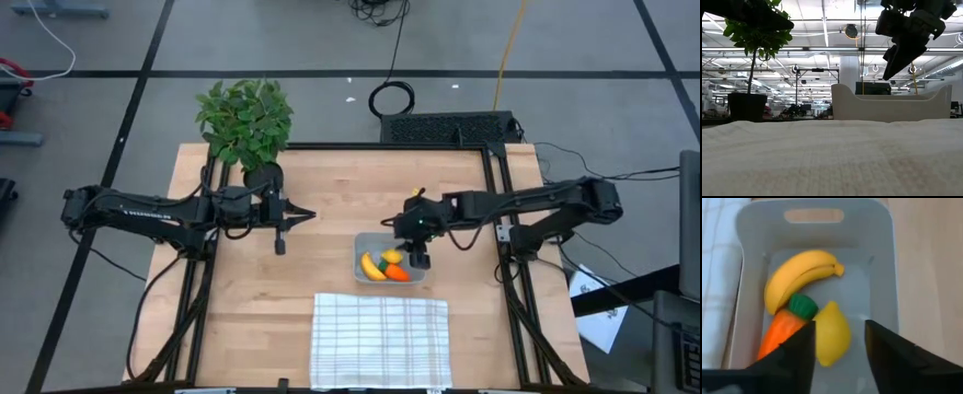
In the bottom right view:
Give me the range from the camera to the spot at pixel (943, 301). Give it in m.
0.226 m

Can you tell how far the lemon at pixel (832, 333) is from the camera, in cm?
18.0 cm

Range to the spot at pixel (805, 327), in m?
0.090 m

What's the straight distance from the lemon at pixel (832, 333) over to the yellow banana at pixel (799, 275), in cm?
6.9 cm

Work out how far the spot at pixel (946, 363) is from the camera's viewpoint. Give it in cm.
6.3 cm

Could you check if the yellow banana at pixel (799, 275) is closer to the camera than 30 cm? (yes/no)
yes

